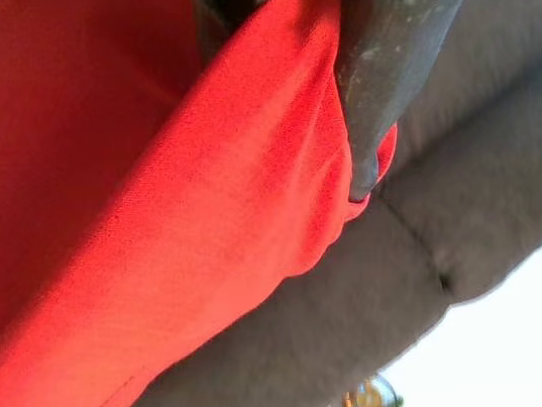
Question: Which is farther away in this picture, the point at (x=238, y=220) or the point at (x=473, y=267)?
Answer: the point at (x=473, y=267)

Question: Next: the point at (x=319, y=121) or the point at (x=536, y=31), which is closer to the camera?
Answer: the point at (x=319, y=121)

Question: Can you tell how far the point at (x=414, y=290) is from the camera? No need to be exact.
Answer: 560 millimetres

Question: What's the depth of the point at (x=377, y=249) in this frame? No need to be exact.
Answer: 571 millimetres

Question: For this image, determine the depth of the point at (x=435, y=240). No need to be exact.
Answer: 579 millimetres

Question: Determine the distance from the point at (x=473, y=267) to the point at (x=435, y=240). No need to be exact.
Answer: 65 millimetres

